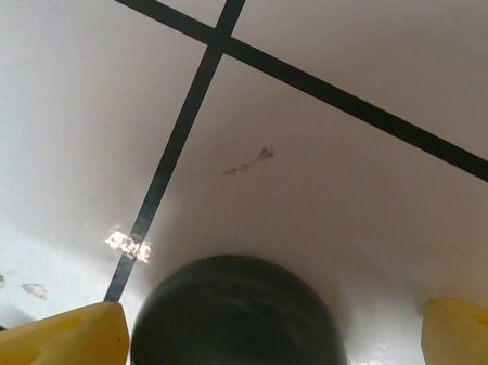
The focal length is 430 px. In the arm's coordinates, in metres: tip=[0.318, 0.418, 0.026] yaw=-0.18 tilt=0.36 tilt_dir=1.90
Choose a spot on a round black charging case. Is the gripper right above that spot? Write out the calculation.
Round black charging case: pixel (238, 335)
Going straight down, the gripper lands at: (273, 322)
Error right in the image ≈ -0.006 m
Error up in the image ≈ 0.002 m
Image right, in the arm's axes = (cos(yaw), sin(yaw)) = (cos(-0.18), sin(-0.18)) = (0.984, -0.179)
Image up, in the arm's axes = (-sin(yaw), cos(yaw)) = (0.179, 0.984)
Move = error right * image right + error up * image up = -0.006 * (0.984, -0.179) + 0.002 * (0.179, 0.984) = (-0.006, 0.003) m
New position = tip + move = (0.318, 0.418) + (-0.006, 0.003) = (0.312, 0.421) m
Distance to move = sqrt((-0.006)^2 + 0.003^2) = 0.007 m
Lined up (within 0.02 m)? 0.007 < 0.02, so yes
